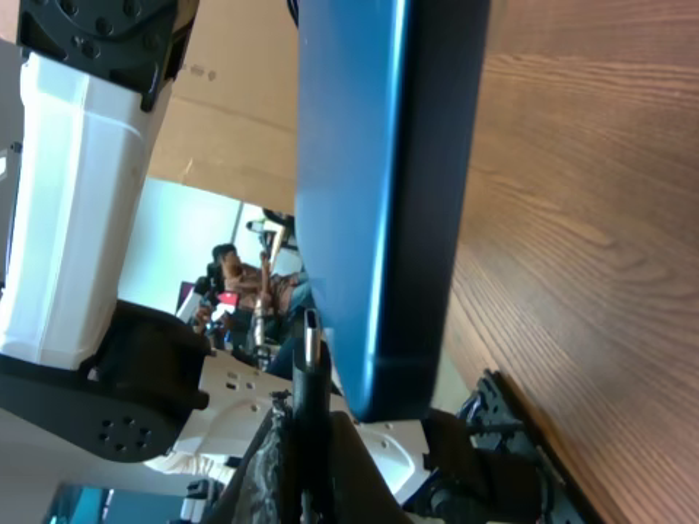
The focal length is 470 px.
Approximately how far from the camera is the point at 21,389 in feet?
0.882

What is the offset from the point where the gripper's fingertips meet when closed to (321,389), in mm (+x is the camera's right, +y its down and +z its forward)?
(1, -12, -10)

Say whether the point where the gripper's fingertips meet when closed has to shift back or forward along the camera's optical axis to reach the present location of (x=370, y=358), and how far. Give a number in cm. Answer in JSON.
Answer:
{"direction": "back", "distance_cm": 4.7}

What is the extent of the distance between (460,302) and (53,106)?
1.962 ft

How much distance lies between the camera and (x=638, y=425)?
1.311 ft

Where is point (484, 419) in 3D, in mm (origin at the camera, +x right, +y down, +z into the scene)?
(152, 179, 545)

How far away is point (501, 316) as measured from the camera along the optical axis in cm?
60.6

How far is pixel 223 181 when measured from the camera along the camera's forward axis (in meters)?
0.833

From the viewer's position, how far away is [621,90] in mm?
503

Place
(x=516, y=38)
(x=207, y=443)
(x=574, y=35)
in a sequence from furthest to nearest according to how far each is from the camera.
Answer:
(x=516, y=38) → (x=574, y=35) → (x=207, y=443)

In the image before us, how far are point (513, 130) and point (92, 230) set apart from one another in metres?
0.600

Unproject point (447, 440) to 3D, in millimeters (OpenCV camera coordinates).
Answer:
(83, 151, 406)

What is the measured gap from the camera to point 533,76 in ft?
2.182

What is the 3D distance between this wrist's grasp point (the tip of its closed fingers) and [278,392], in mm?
272

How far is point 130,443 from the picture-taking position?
11.77 inches

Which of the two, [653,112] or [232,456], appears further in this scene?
[653,112]

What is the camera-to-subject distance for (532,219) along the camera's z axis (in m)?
0.595

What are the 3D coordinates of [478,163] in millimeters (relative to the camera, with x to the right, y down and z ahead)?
(201, -154, 754)

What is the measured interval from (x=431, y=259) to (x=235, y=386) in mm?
325

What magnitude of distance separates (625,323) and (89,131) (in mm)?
444

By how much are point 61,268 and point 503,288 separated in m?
0.511

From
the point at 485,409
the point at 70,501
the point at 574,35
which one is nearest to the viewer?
the point at 485,409

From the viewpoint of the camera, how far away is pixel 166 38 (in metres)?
0.193

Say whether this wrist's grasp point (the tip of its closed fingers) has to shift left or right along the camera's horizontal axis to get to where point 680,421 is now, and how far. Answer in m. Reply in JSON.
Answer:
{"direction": "right", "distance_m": 0.255}

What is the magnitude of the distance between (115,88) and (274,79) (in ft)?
2.107

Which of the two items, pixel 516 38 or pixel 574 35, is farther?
pixel 516 38

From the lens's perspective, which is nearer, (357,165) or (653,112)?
(357,165)
